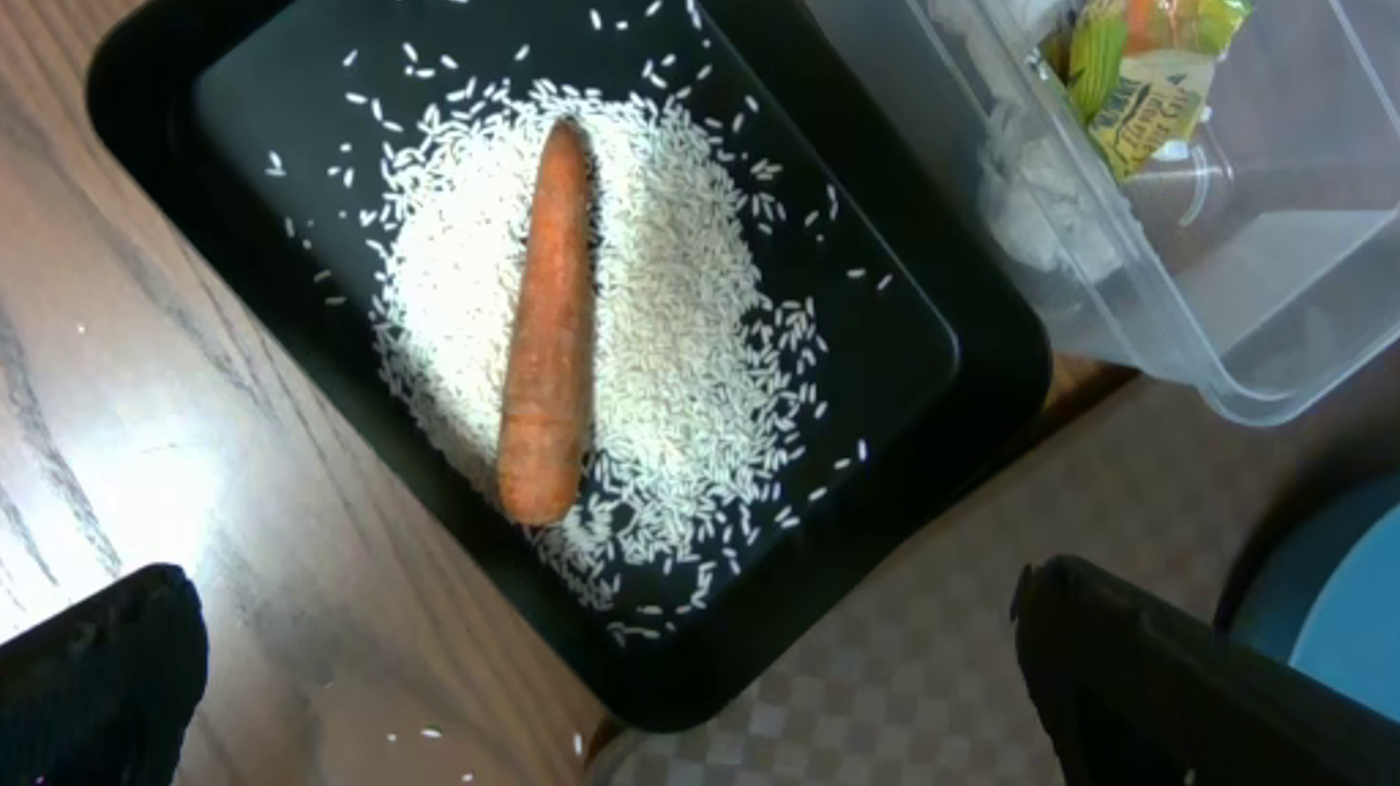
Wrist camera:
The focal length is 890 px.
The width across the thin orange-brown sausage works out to 2.4 centimetres.
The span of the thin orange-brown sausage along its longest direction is 13.0 centimetres.
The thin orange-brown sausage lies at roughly 28.0 centimetres from the camera.
